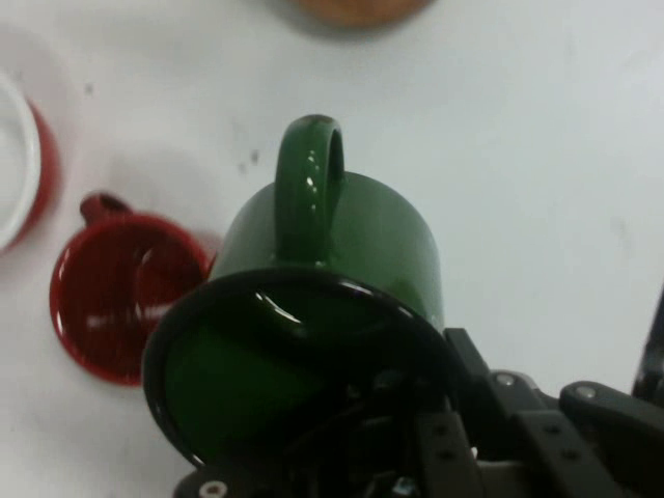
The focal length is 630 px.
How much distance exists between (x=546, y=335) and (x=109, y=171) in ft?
1.050

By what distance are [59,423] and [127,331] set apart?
102mm

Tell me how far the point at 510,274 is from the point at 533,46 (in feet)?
0.491

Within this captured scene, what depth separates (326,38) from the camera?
1.415ft

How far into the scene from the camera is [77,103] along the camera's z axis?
455 millimetres

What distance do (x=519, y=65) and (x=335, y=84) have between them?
0.121 metres

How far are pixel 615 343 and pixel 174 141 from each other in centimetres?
32.4

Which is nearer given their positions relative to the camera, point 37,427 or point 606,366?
point 606,366

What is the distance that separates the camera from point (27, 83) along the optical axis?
18.11 inches

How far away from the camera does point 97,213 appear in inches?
16.63

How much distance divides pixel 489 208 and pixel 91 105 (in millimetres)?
289

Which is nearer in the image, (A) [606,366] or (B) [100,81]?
(A) [606,366]

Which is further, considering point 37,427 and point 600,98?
point 37,427

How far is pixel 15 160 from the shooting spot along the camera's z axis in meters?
0.450

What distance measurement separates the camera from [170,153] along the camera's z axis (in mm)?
445

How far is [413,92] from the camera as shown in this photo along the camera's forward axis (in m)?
0.421

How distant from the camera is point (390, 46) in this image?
0.424 metres

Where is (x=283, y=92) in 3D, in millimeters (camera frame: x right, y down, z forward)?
(-34, -108, 434)

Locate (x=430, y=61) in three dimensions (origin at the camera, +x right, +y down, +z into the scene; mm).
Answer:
(65, -124, 420)

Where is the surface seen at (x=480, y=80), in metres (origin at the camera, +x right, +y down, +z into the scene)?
(0.098, -0.111, 0.415)

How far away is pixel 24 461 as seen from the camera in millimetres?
456
